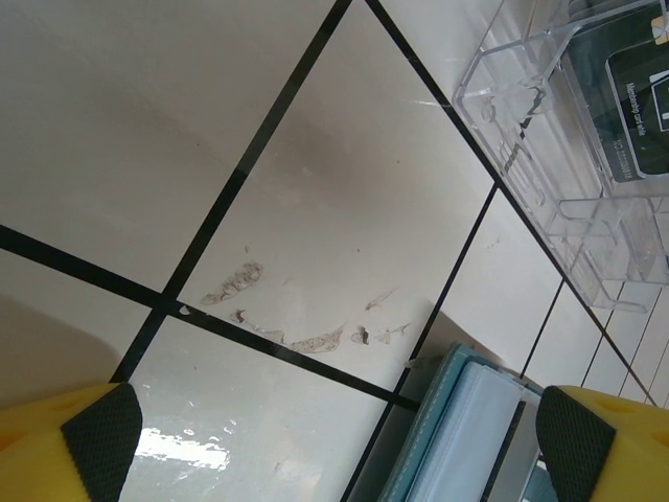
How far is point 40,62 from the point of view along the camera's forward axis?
75 millimetres

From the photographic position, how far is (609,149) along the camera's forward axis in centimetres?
16.8

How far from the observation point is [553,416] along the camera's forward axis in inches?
3.46

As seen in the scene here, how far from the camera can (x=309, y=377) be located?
13.1 centimetres

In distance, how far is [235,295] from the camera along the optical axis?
0.109 meters

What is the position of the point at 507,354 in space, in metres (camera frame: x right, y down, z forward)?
(0.090, 0.052, 0.212)

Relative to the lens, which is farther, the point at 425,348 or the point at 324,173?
the point at 425,348

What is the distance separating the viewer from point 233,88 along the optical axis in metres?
0.098

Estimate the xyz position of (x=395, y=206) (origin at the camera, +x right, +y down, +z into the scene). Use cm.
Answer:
(2.1, -1.6, 13.9)

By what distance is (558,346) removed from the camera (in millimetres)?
252

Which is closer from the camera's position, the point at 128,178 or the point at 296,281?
the point at 128,178

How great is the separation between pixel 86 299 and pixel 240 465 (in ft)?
0.223

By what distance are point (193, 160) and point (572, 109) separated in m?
0.146

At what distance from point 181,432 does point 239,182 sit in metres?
0.067

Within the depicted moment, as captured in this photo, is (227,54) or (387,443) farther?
(387,443)

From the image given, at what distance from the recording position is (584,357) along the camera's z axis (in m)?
0.285

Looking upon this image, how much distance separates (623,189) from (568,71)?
7.6cm
